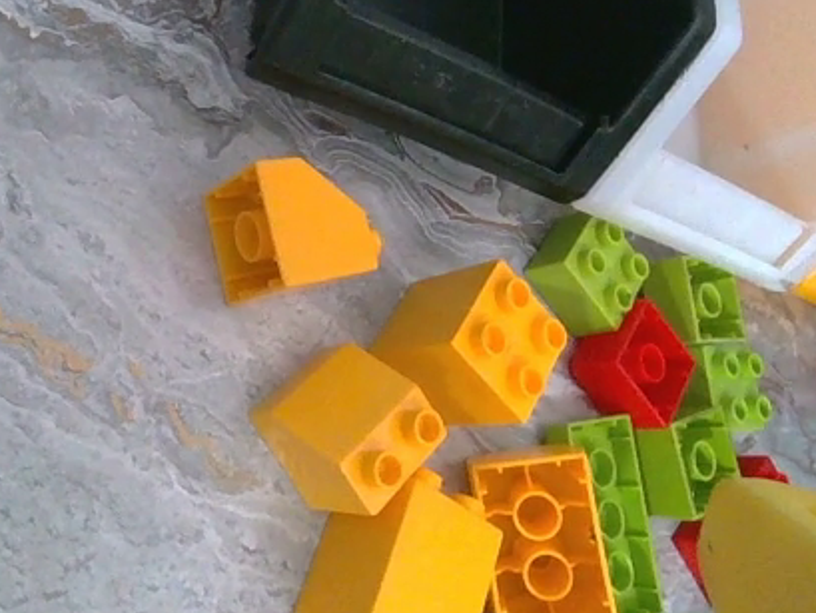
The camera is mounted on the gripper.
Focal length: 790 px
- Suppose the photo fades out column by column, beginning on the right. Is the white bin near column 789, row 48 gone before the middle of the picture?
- yes
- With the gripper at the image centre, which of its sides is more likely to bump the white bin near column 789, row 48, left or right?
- right
